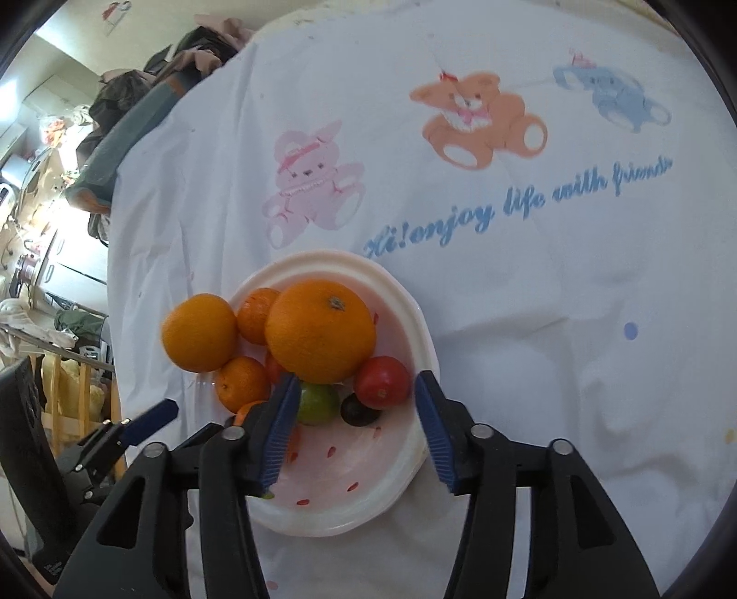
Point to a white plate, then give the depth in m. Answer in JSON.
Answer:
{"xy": [406, 479], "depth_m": 0.121}

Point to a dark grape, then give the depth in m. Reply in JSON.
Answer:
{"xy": [359, 413], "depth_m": 0.160}

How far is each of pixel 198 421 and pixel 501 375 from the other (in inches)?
9.49

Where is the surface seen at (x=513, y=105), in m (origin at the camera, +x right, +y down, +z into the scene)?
(0.133, -0.171, 0.168)

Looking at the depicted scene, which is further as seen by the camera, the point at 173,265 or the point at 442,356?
the point at 173,265

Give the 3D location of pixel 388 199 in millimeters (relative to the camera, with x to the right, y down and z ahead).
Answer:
(23, -79, 199)

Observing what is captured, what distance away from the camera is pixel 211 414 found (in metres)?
0.202

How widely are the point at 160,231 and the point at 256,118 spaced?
21.6 cm

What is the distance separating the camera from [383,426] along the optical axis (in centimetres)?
16.0

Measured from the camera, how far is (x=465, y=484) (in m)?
0.062

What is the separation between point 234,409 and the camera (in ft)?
0.605

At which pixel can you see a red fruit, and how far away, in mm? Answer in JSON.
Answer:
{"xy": [381, 383], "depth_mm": 143}

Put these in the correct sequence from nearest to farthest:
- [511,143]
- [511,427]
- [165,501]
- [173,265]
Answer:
[165,501] < [511,427] < [511,143] < [173,265]

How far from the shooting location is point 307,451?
0.176 m

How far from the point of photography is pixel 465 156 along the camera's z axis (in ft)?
0.584

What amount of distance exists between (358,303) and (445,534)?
14.3cm

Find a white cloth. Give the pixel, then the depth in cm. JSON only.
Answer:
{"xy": [553, 286], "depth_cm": 13.1}

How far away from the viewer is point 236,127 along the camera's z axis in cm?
33.1

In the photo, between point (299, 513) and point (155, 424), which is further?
point (155, 424)

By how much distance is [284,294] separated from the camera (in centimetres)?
15.9

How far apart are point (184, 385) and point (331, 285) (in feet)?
0.635
